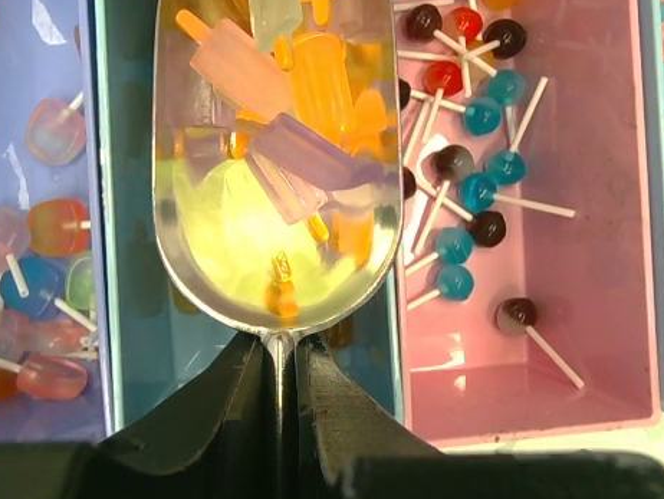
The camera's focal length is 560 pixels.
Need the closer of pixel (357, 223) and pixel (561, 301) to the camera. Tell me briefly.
Comparing how far pixel (357, 223) and pixel (561, 301) are from the camera, the nearer is pixel (357, 223).
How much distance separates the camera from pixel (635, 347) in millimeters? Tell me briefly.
Along the camera's viewing axis, pixel (635, 347) is 164 millimeters out.
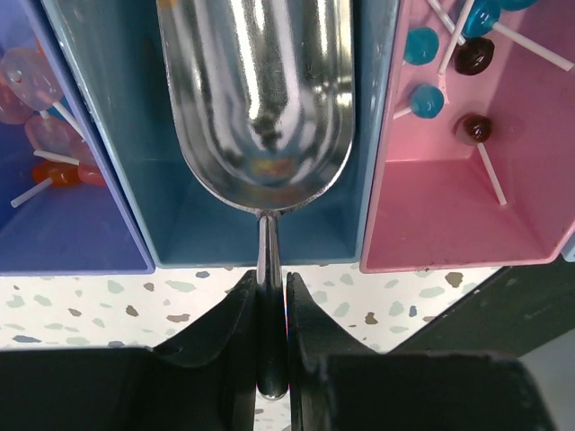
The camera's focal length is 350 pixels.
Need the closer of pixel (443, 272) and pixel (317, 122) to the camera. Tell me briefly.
Comparing how far pixel (443, 272) and pixel (317, 122) are from the camera, the nearer is pixel (317, 122).
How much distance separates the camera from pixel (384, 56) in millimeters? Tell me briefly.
Along the camera's viewing axis, pixel (384, 56) is 80 millimeters out.
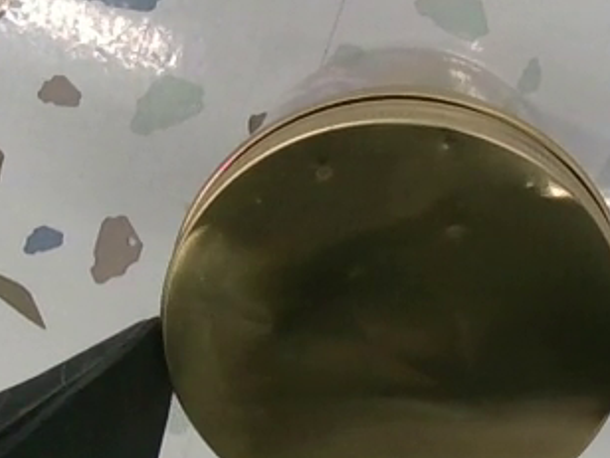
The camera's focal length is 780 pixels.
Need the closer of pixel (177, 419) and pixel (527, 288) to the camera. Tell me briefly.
Comparing how far pixel (177, 419) and pixel (527, 288) are from the camera, the nearer is pixel (527, 288).
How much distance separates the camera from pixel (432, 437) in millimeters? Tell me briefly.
Along the camera's viewing axis, pixel (432, 437) is 138 millimeters out.
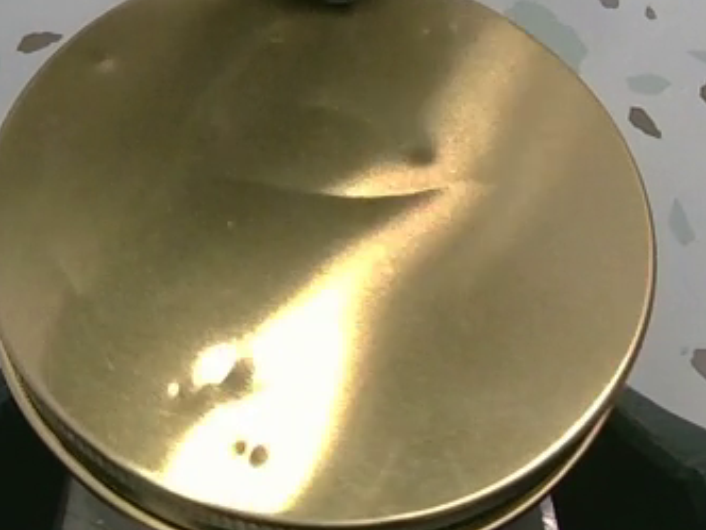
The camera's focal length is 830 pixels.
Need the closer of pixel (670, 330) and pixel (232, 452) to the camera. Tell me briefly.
Comparing how far pixel (670, 330) and pixel (232, 452) are from the camera, the nearer is pixel (232, 452).
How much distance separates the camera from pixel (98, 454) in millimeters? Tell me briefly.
Along the camera's viewing axis, pixel (98, 454) is 82 millimeters out.
